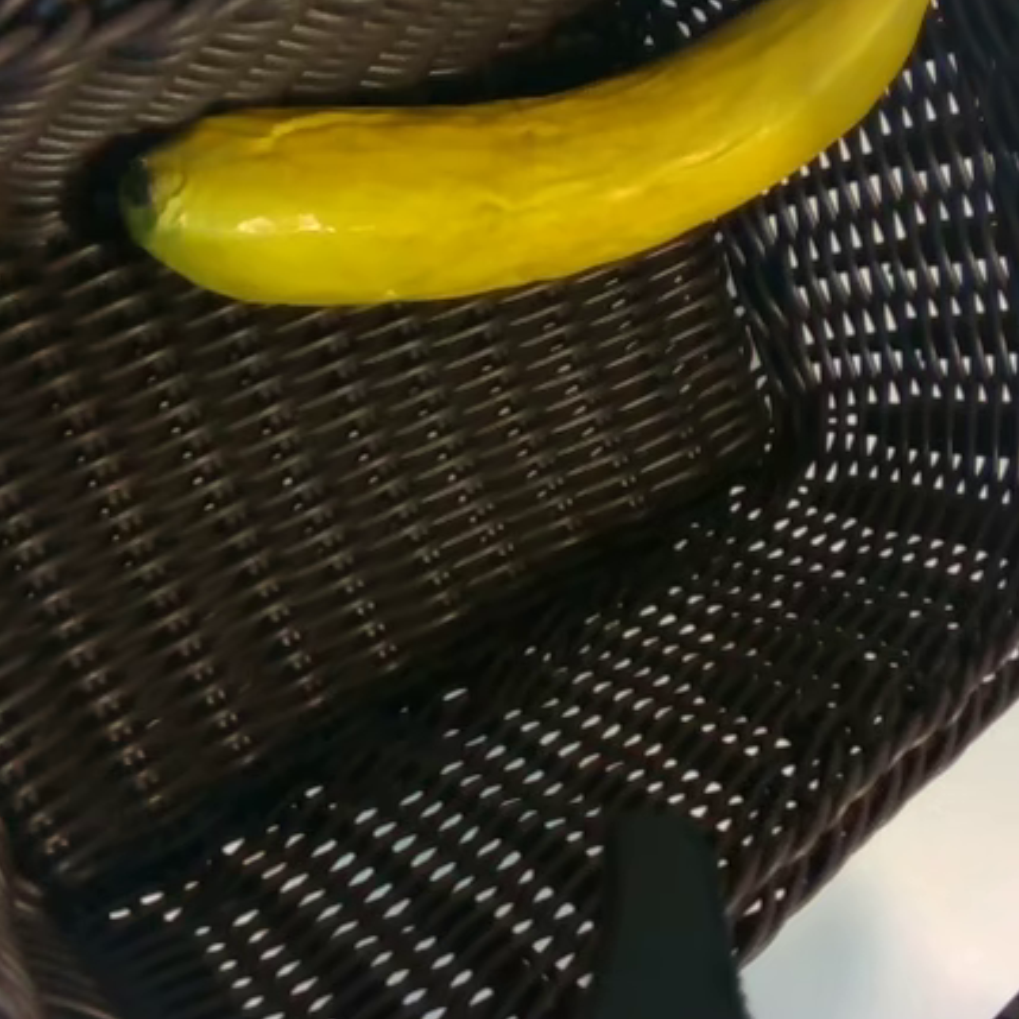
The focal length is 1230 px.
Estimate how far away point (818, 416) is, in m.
0.263
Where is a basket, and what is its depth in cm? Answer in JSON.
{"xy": [193, 668], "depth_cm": 21.1}
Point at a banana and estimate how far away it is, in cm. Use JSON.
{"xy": [274, 205], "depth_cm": 18.9}
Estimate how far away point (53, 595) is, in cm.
20.0
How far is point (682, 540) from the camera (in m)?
0.254
